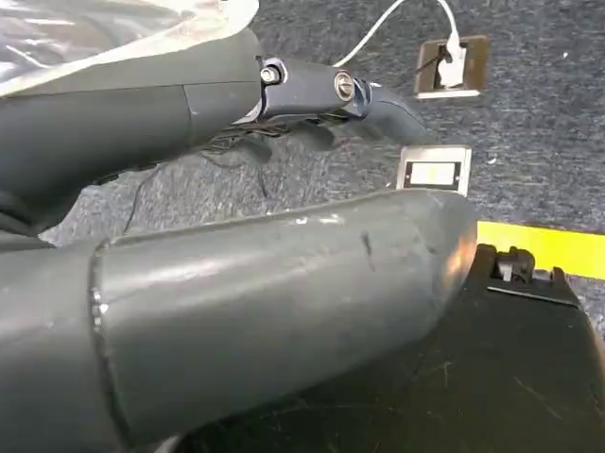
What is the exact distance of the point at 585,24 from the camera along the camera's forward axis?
652 millimetres

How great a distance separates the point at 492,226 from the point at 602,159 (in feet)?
0.599

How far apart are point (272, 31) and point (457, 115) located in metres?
0.497

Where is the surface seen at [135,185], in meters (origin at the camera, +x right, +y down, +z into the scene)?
(-0.381, -0.094, 0.952)

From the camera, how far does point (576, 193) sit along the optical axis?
1.863 ft

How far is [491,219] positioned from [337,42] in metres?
0.499

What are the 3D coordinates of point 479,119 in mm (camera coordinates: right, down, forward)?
(296, -179, 667)

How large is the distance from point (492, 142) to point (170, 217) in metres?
0.640

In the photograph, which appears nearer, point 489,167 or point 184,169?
point 489,167

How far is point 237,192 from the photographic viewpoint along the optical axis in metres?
0.826

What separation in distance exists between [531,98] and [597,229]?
0.784 feet

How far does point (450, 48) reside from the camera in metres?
0.735

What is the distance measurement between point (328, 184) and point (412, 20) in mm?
377

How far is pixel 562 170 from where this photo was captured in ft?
1.922

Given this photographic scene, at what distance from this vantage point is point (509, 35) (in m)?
0.702

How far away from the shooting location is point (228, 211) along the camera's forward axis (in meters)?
0.817

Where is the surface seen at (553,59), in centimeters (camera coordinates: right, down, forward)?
(41.5, -27.6, 65.3)

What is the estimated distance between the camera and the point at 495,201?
2.001 ft

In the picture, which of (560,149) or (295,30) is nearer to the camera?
(560,149)

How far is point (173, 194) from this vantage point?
0.895 metres

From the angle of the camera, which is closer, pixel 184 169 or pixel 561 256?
pixel 561 256
